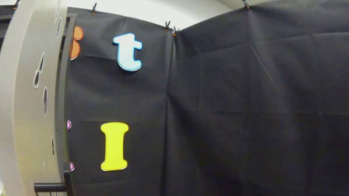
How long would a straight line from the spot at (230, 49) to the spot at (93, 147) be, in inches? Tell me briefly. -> It's about 39 inches.
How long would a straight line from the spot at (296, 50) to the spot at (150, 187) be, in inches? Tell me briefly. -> It's about 52 inches.
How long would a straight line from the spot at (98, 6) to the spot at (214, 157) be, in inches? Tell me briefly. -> It's about 54 inches.
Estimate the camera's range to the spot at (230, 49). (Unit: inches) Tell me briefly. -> Looks like 39 inches.
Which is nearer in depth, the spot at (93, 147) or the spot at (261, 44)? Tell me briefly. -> Should be the spot at (261, 44).
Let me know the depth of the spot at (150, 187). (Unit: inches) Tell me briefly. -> The camera is 47 inches from the spot at (150, 187).
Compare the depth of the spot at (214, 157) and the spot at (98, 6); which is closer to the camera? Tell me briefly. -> The spot at (214, 157) is the nearer one.
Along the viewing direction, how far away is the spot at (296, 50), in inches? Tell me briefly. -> The spot at (296, 50) sits about 27 inches away.
